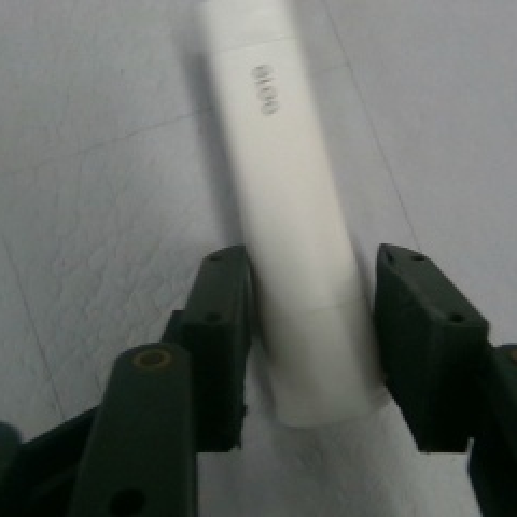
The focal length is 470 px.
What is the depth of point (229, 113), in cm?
9.1
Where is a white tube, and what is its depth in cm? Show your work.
Pixel: (313, 309)
Edges: (242, 217), (337, 198)
Size in the image = √((337 − 242)² + (217 − 198)²) = 97 px
Real size ≈ 1.8 cm
Distance from the camera = focal length × real size / size in the image = 470 × 1.8 / 97 = 8.7 cm
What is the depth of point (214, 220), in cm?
11.3
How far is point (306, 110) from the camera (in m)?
0.088
